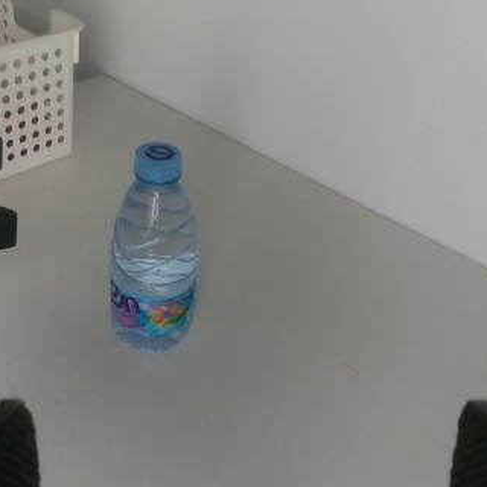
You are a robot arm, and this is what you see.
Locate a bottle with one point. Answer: (155, 254)
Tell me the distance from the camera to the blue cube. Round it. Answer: I don't see any blue cube in this image.
